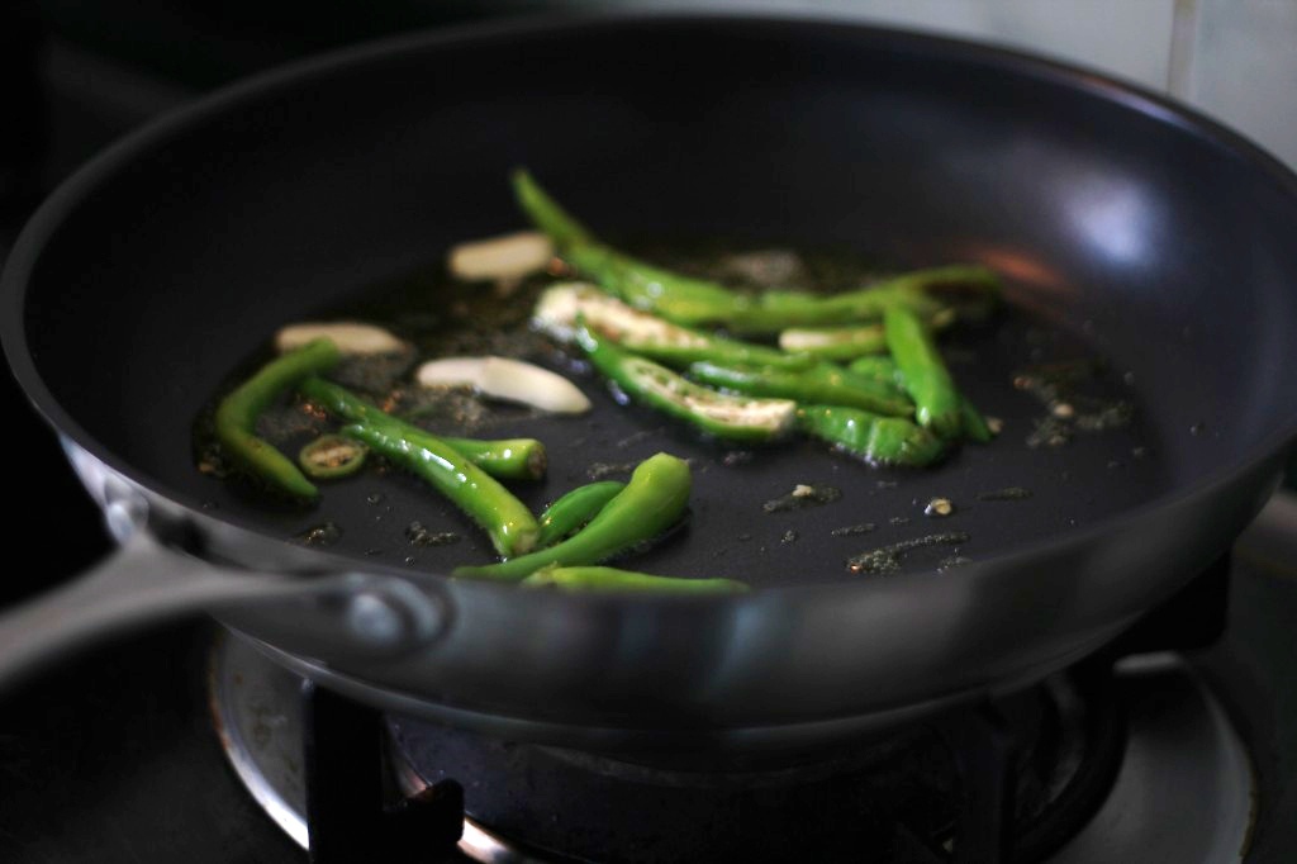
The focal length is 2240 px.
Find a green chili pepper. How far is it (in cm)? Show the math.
Position in the image: (732, 303)
Opposite edges: (530, 217), (992, 299)
Size in the image = sqrt((992 - 530)^2 + (299 - 217)^2) = 469 px
Physical size: about 10.6 cm
Depth = focal length * physical size / size in the image = 2240 * 10.6 / 469 = 50.6 cm
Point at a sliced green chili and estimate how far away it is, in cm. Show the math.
Position in the image: (646, 330)
Opposite edges: (537, 304), (809, 364)
Size in the image = sqrt((809 - 537)^2 + (364 - 304)^2) = 279 px
Physical size: about 6.2 cm
Depth = focal length * physical size / size in the image = 2240 * 6.2 / 279 = 49.8 cm
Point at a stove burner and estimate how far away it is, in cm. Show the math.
Position in the image: (802, 786)
Opposite edges: (233, 762), (1245, 793)
Size in the image = sqrt((1245 - 233)^2 + (793 - 762)^2) = 1012 px
Physical size: about 18.9 cm
Depth = focal length * physical size / size in the image = 2240 * 18.9 / 1012 = 41.8 cm
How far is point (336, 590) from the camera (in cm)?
34.6
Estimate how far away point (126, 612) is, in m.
0.342
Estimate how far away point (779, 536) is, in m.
0.437
